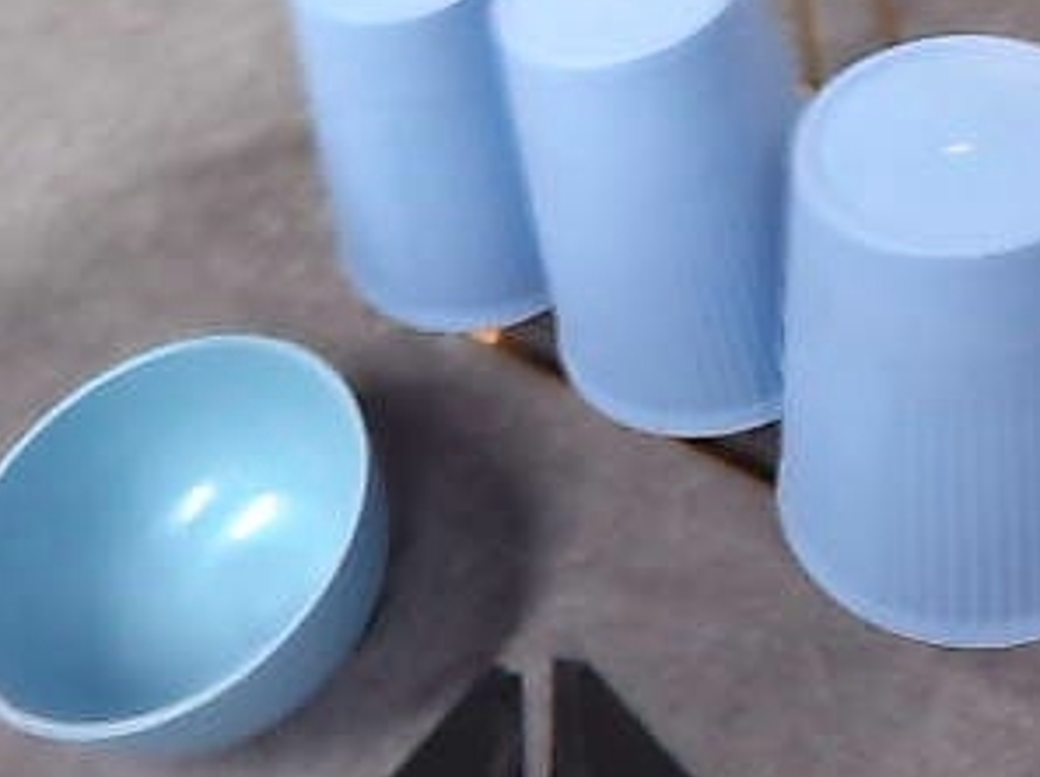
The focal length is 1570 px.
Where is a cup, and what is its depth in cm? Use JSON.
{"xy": [971, 446], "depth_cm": 28.5}
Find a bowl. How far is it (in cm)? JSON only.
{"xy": [169, 551], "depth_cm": 45.4}
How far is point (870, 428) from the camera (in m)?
0.293
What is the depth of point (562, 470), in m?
0.444
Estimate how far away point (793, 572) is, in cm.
40.0
